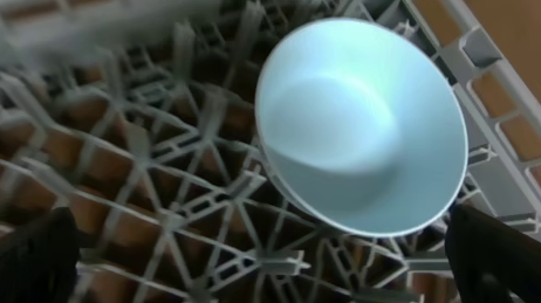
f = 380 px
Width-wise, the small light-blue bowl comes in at 0.121 metres.
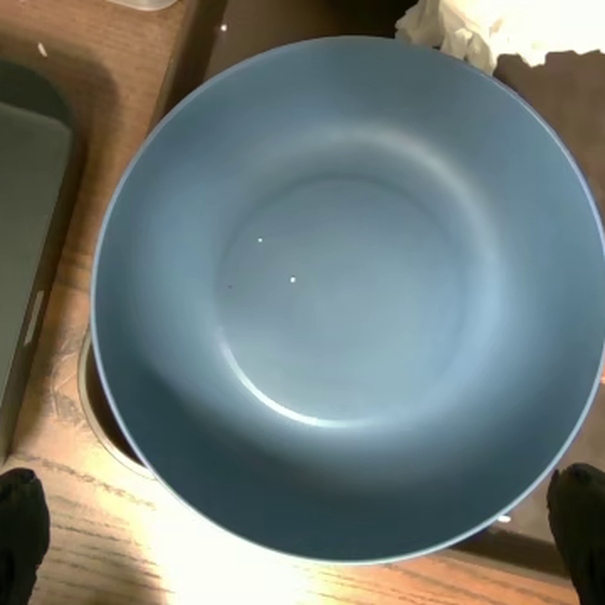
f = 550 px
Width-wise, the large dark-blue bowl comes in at 0.197 metres.
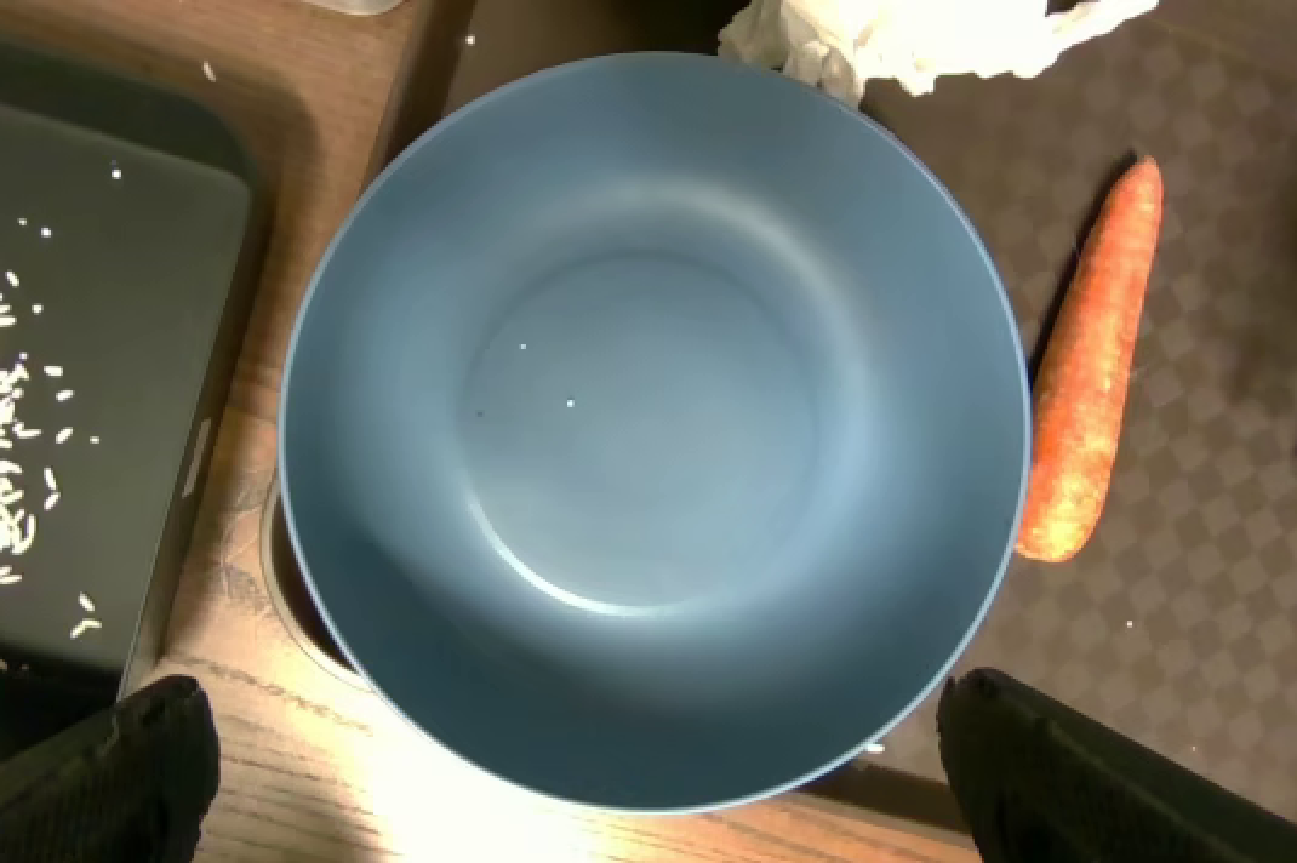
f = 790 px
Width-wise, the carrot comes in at 0.024 metres.
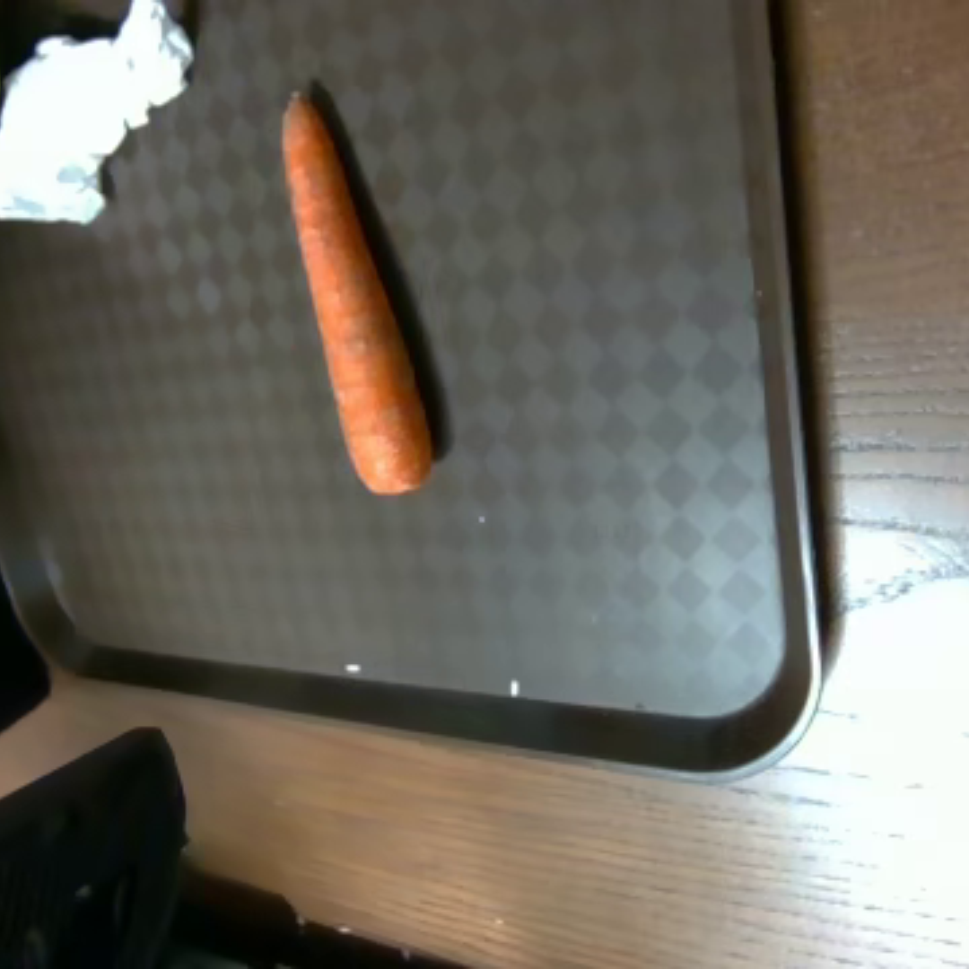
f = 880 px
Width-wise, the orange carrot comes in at 0.024 metres.
